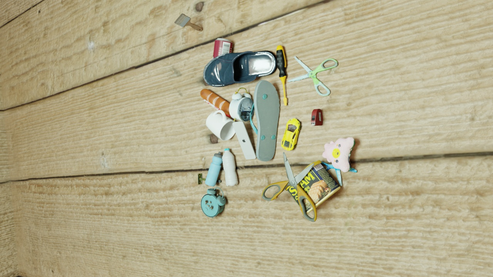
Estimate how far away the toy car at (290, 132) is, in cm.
114.2
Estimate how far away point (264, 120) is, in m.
1.144
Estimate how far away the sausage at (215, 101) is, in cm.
129.7
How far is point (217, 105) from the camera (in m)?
1.315
